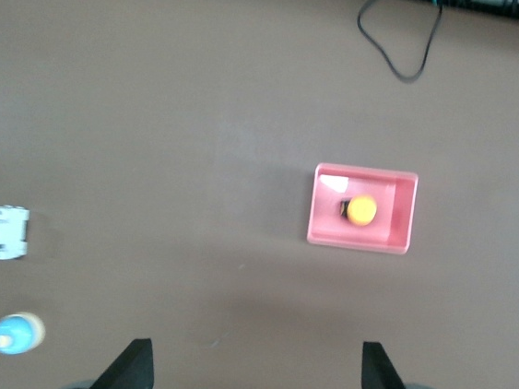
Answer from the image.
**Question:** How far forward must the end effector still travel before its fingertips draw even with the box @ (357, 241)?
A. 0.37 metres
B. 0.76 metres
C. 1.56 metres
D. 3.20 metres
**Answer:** A

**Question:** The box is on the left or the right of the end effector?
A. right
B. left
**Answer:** A

